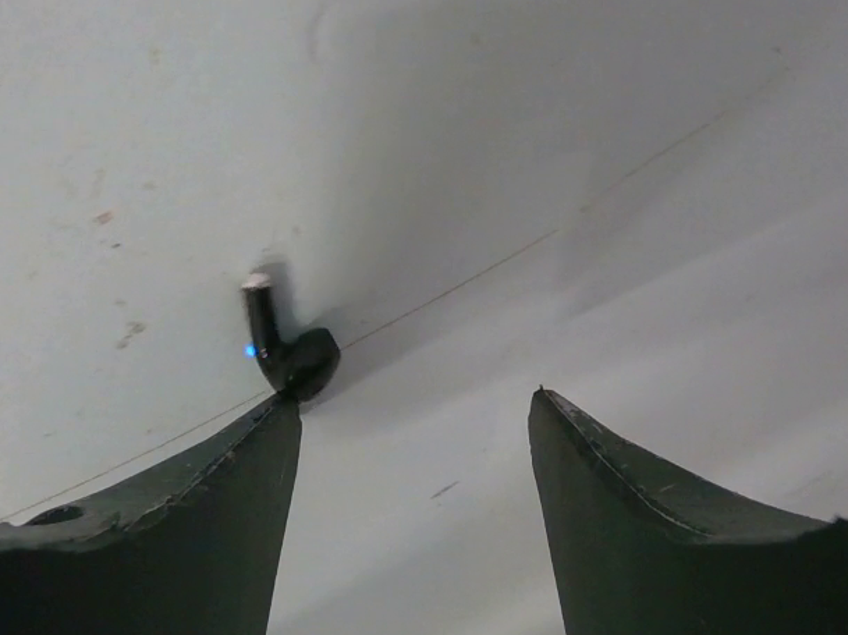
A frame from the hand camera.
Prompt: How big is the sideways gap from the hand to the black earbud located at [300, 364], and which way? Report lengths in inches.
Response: Should be 1.0in to the left.

